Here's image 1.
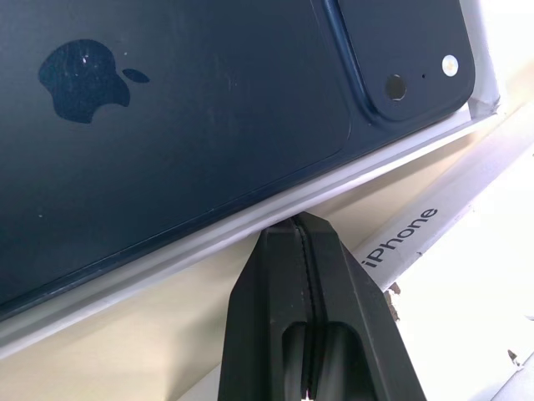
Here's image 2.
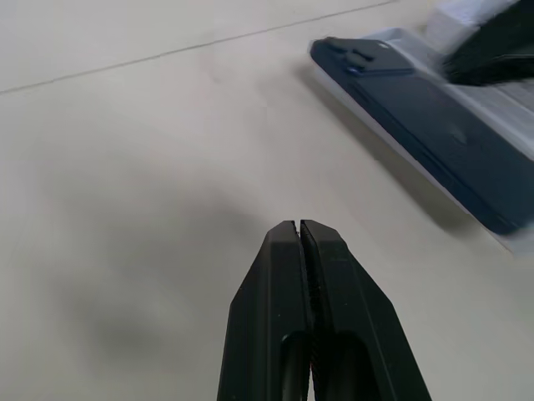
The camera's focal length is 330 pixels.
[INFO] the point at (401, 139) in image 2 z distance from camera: 0.191 metres
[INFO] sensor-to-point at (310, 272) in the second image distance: 0.074 metres
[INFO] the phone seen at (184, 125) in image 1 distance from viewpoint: 0.075 metres
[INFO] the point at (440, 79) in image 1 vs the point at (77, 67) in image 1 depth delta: 0.022 metres
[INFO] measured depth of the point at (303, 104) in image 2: 0.230 metres
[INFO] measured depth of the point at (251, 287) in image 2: 0.066 metres
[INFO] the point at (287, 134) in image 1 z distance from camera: 0.081 metres
